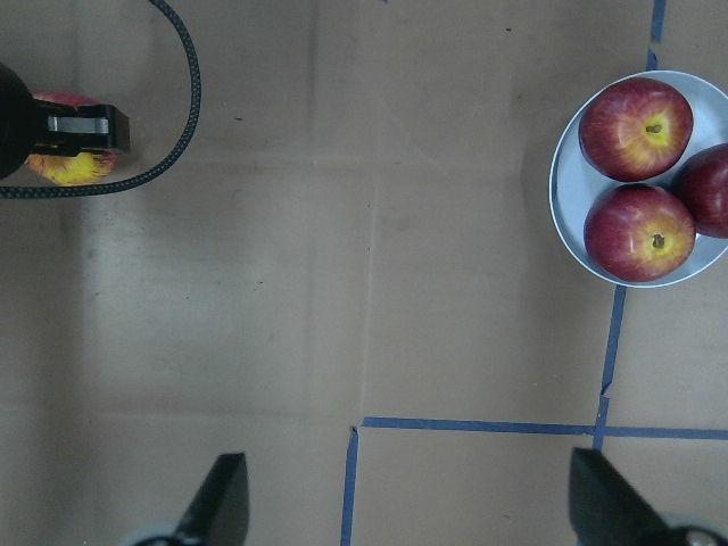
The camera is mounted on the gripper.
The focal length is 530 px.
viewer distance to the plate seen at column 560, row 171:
457 mm
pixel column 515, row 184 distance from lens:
463 mm
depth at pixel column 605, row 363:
495 mm
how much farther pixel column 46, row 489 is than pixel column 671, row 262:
83 mm
